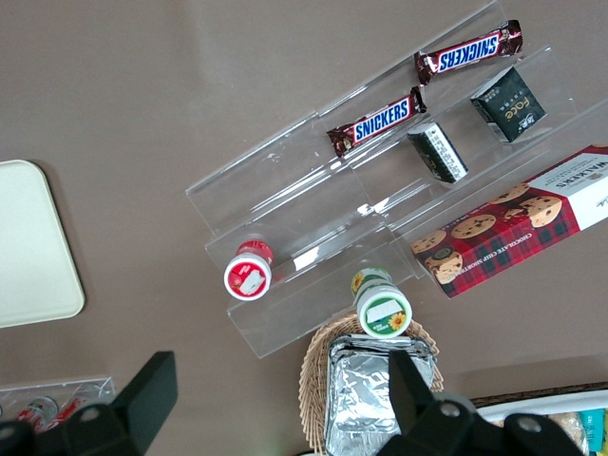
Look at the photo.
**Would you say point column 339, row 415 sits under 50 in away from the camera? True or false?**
true

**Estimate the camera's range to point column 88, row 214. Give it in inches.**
22.9 in

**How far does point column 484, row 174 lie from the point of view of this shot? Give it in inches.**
22.5 in

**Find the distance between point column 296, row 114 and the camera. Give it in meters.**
0.551 m

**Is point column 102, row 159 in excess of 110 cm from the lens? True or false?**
false

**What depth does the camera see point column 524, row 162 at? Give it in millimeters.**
568 mm

